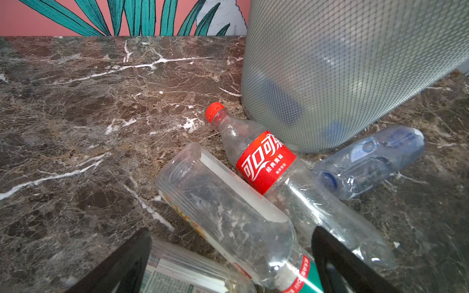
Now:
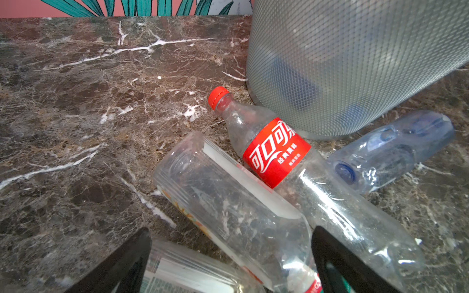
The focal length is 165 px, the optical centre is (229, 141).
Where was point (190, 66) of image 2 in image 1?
[189, 82]
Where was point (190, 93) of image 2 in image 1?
[189, 107]
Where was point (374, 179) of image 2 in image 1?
[353, 186]
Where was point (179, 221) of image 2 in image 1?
[177, 225]
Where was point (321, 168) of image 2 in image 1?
[304, 177]
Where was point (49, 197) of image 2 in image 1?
[56, 202]
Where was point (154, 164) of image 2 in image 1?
[154, 172]
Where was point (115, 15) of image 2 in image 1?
[121, 34]
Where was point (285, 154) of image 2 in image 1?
[272, 164]
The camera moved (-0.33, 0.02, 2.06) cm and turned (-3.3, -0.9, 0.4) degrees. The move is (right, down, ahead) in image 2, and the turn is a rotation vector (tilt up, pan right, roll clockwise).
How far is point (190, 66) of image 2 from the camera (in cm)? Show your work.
Same point in image 1: (189, 82)
Lens distortion: small, but non-square pixels can throw off triangulation
Depth by eye ≈ 28.5 cm
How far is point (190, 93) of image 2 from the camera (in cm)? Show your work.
Same point in image 1: (189, 107)
Lens distortion: small
Without the rotation = (189, 107) rotated by (3.3, 0.9, -0.4) degrees = (191, 97)
Disparity in y = 97 - 93 = 4 px, too small to triangulate
Depth by eye ≈ 25.9 cm
